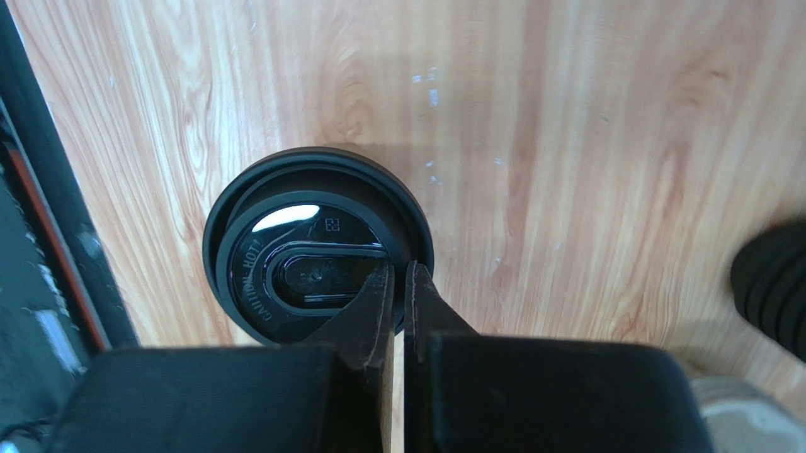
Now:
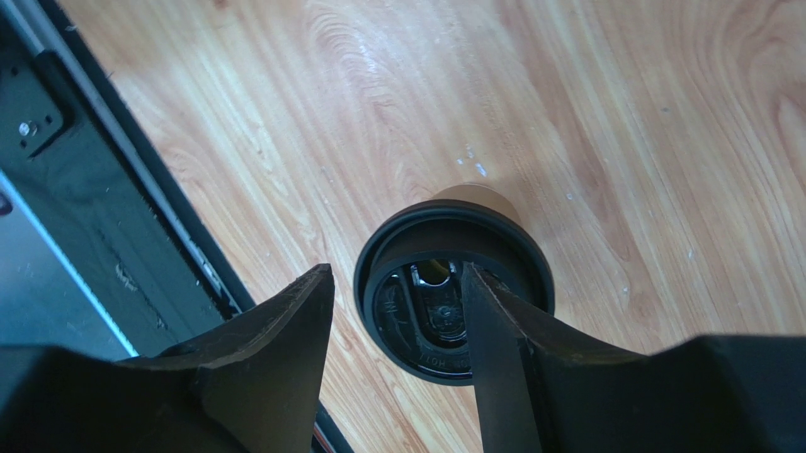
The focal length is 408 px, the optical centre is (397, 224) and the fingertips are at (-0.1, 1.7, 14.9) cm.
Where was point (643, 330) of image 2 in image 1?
[493, 297]
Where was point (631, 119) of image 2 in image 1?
[580, 114]
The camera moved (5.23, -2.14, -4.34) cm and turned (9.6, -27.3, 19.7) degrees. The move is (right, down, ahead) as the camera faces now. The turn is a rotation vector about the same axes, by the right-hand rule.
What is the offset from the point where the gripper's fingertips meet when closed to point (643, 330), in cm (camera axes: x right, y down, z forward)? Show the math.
In image 1: (493, 297)
Lens distortion: small
Corrected for the turn = (493, 297) rotated by (-9.6, 27.3, -19.7) degrees = (798, 312)
Parallax in x = 798 - 643 = 155 px
Pixels from centre = 798 - 397 = 401 px
Depth = (focal length * move right - pixels from centre * move ahead) / parallax = (408 * 5.23 - 401 * (-4.34)) / 155 = (2133.84 - (-1740.34)) / 155 = 3874.18 / 155 = 25.0 cm
Right of the camera ~ 15.2 cm
Down from the camera ~ 6.6 cm
From the fingertips = (right, down, depth) - fingertips = (15.2, 6.6, 25.0) - (-0.1, 1.7, 14.9) = (15.3, 4.9, 10.1) cm
Is that point where the fingertips would close? no
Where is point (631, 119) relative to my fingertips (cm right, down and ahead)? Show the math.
In image 1: (580, 114)
Lens distortion: small
Corrected for the turn = (580, 114) rotated by (-9.6, 27.3, -19.7) degrees = (816, 42)
Parallax in x = 816 - 631 = 185 px
Pixels from centre = 816 - 397 = 419 px
Depth = (focal length * move right - pixels from centre * move ahead) / parallax = (408 * 5.23 - 419 * (-4.34)) / 185 = (2133.84 - (-1818.46)) / 185 = 3952.3 / 185 = 21.4 cm
Right of the camera ~ 12.4 cm
Down from the camera ~ -5.6 cm
From the fingertips = (right, down, depth) - fingertips = (12.4, -5.6, 21.4) - (-0.1, 1.7, 14.9) = (12.5, -7.3, 6.5) cm
Is that point where the fingertips would close? no
